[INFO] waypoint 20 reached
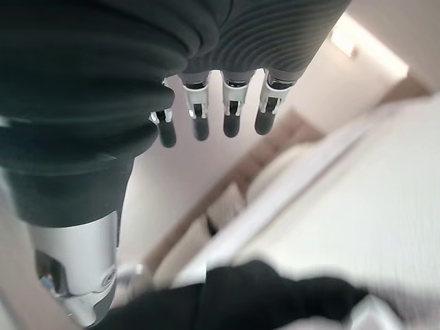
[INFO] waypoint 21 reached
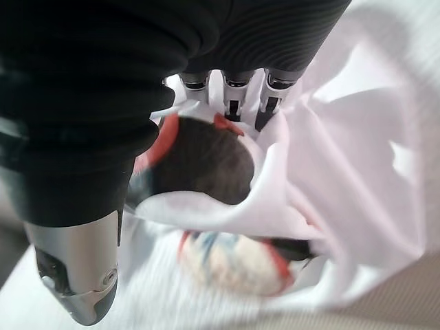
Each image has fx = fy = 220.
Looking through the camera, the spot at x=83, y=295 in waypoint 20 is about 8.1 cm away.
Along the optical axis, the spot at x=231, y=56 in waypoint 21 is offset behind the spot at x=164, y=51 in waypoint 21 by 3.3 cm.
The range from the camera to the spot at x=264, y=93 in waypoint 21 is 13.0 cm.
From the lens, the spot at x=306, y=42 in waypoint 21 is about 8.3 cm away.
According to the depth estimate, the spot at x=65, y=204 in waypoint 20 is 6.3 cm from the camera.
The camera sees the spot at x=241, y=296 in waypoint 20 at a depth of 13.5 cm.
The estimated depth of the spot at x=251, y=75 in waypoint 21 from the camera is 11.7 cm.
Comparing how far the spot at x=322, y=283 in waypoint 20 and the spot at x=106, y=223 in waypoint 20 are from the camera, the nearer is the spot at x=106, y=223 in waypoint 20.
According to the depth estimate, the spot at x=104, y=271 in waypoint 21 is 8.2 cm from the camera.
